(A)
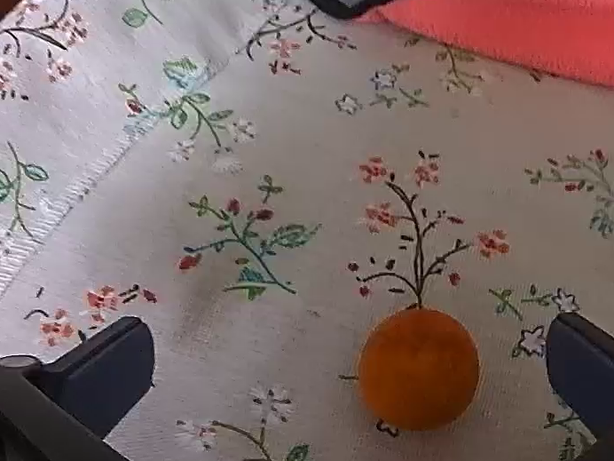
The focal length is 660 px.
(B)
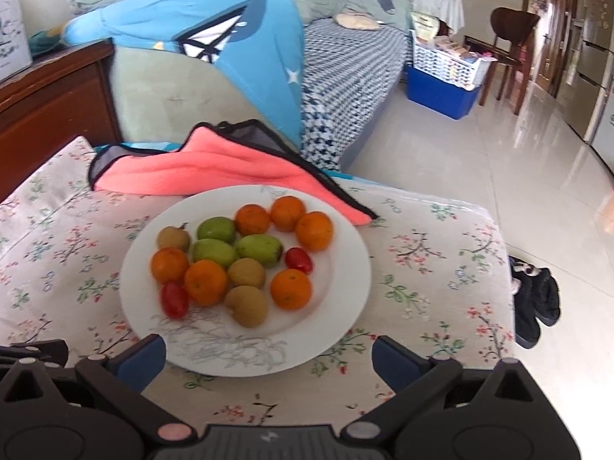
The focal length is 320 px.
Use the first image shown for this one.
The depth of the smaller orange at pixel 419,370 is 15.4 cm.
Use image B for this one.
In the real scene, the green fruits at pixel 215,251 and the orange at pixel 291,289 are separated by 6.7 cm, point to point.
